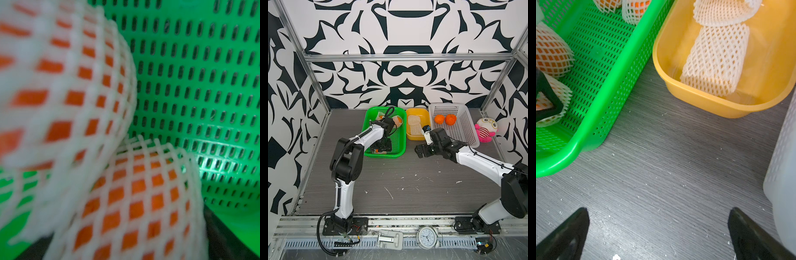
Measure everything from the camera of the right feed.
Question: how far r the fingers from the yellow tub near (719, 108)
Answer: 13.0 centimeters

